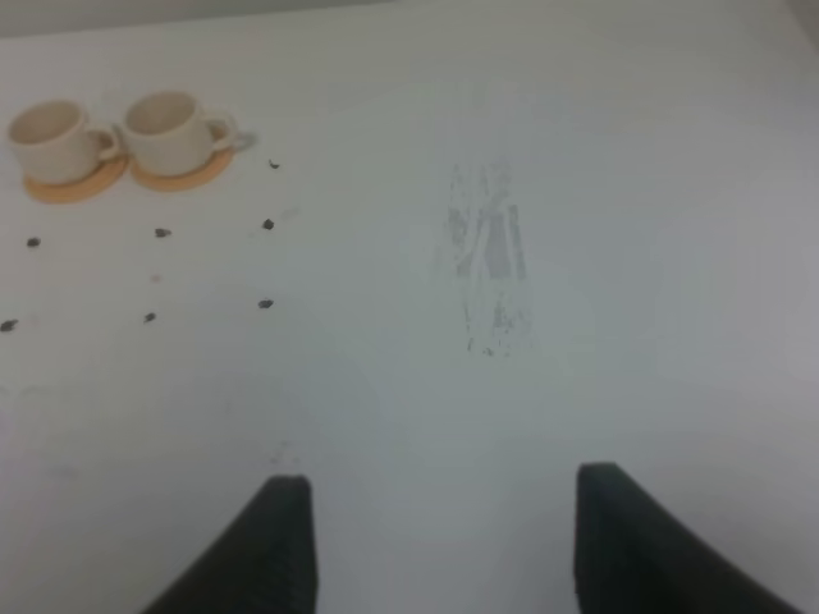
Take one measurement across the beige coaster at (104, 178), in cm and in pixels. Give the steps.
Physical size ≈ 6.6 cm
Edges: (28, 194), (122, 174)
Apparent size = √((122 − 28)² + (194 − 174)²) = 96 px
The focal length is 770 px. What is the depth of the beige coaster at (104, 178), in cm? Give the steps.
Depth = focal length × physical size / apparent size = 770 × 6.6 / 96 = 52.9 cm
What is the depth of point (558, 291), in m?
0.459
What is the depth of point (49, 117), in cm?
55.6
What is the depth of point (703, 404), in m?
0.401
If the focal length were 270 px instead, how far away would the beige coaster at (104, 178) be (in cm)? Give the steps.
Depth = focal length × physical size / apparent size = 270 × 6.6 / 96 = 18.6 cm
